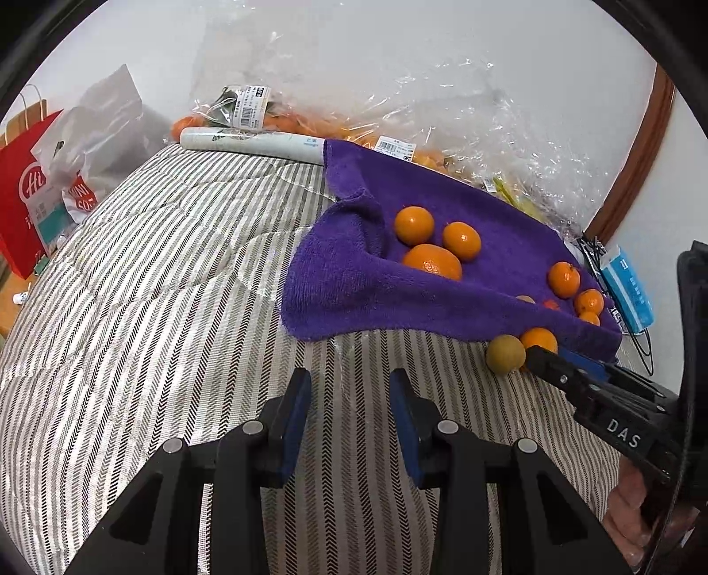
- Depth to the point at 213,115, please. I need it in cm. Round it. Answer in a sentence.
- The z-distance from the camera to the point at 213,115 is 23 cm.
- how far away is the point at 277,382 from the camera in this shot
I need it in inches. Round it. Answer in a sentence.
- In this image, the depth of the point at 277,382 is roughly 5 in.
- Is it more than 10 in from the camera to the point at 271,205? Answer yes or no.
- No
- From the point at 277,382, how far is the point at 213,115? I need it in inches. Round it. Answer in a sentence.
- The distance separating the point at 277,382 and the point at 213,115 is roughly 12 in.
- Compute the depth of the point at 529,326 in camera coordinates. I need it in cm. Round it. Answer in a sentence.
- Along the camera's viewing axis, the point at 529,326 is 17 cm out.
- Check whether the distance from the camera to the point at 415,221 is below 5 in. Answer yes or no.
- No
